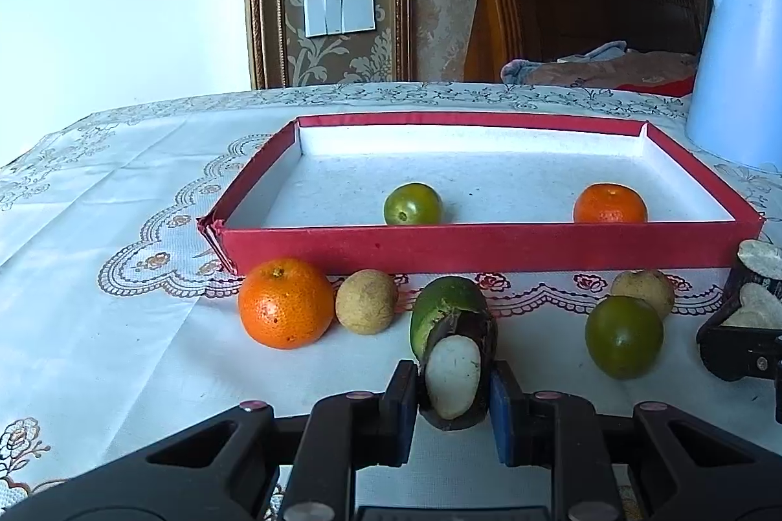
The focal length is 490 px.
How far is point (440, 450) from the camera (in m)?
0.162
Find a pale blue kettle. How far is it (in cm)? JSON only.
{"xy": [762, 65], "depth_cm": 39.7}
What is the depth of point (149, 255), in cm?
26.6
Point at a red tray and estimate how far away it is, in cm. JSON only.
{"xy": [491, 250], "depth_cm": 24.7}
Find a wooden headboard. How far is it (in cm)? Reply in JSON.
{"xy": [581, 7], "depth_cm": 144.1}
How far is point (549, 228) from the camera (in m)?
0.239
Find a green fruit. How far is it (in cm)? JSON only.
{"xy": [413, 204], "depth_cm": 26.8}
